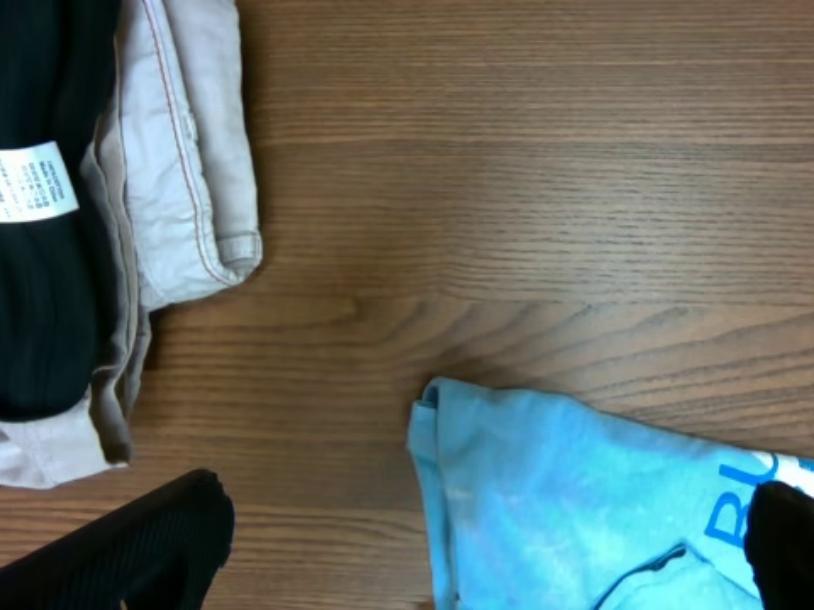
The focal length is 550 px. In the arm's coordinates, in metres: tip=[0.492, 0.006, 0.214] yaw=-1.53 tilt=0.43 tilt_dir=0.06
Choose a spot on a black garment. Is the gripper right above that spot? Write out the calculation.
Black garment: pixel (29, 48)
Spot straight below the gripper: (490, 355)
Error right in the image ≈ -0.156 m
Error up in the image ≈ 0.117 m
Image right, in the arm's axes = (cos(yaw), sin(yaw)) = (cos(-1.53), sin(-1.53)) = (0.041, -0.999)
Image up, in the arm's axes = (-sin(yaw), cos(yaw)) = (0.999, 0.041)
Move = error right × image right + error up × image up = -0.156 × (0.041, -0.999) + 0.117 × (0.999, 0.041) = (0.110, 0.161) m
Goal = tip + move = (0.492, 0.006) + (0.110, 0.161) = (0.602, 0.167) m
Distance to move = √(0.110² + 0.161²) = 0.195 m
Lined up (within 0.02 m)? 0.195 ≥ 0.02, so no
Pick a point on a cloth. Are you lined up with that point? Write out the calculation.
Cloth: pixel (585, 502)
Spot straight below the gripper: (490, 355)
Error right in the image ≈ 0.051 m
Error up in the image ≈ -0.076 m
Image right, in the arm's axes = (cos(yaw), sin(yaw)) = (cos(-1.53), sin(-1.53)) = (0.041, -0.999)
Image up, in the arm's axes = (-sin(yaw), cos(yaw)) = (0.999, 0.041)
Move = error right × image right + error up × image up = 0.051 × (0.041, -0.999) + (-0.076) × (0.999, 0.041) = (-0.074, -0.054) m
Goal = tip + move = (0.492, 0.006) + (-0.074, -0.054) = (0.418, -0.048) m
Distance to move = √((-0.074)² + (-0.054)²) = 0.092 m
Lined up (within 0.02 m)? 0.092 ≥ 0.02, so no
